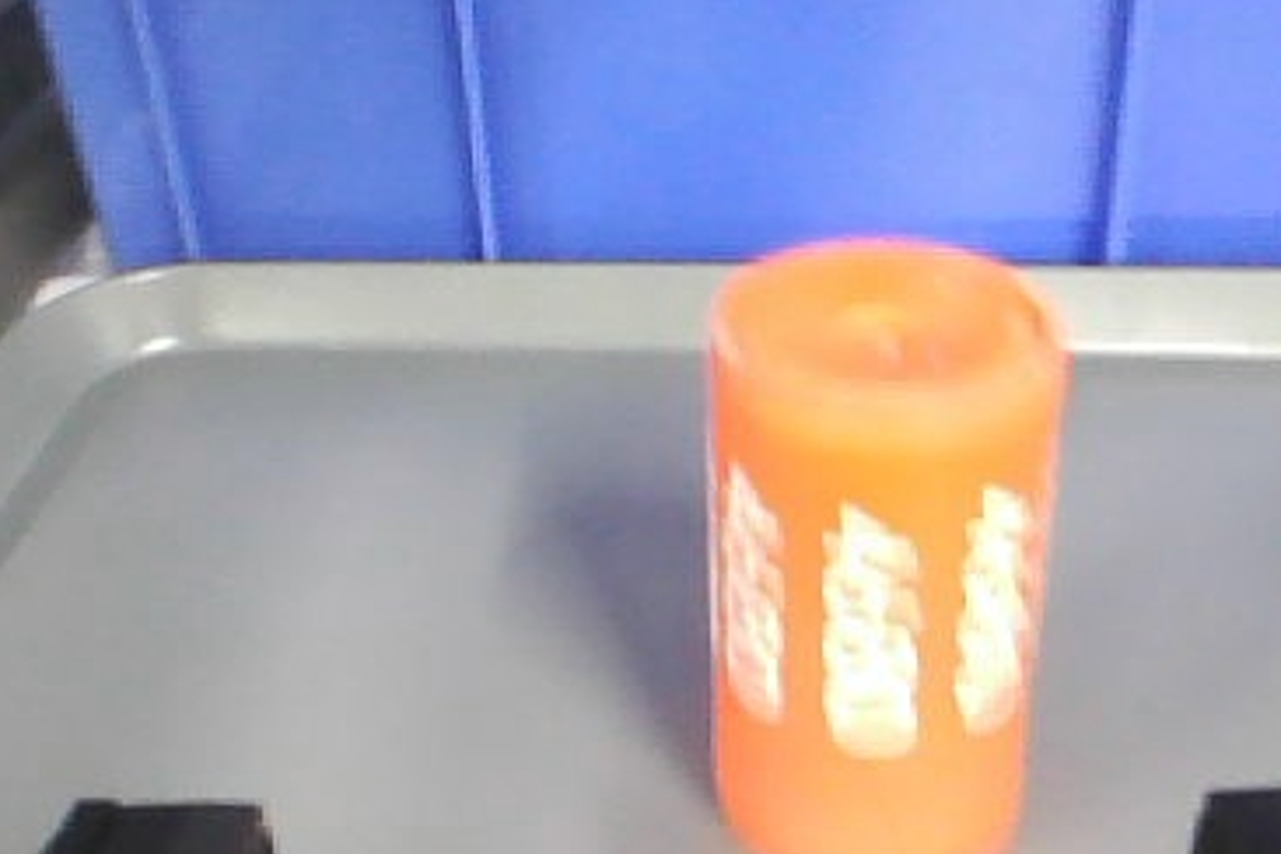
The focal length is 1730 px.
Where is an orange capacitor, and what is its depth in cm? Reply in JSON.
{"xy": [887, 369], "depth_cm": 21.4}
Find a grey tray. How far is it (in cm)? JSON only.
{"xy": [334, 544], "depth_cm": 32.7}
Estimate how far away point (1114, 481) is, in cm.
33.9
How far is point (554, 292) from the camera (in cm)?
38.3
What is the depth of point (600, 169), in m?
0.38
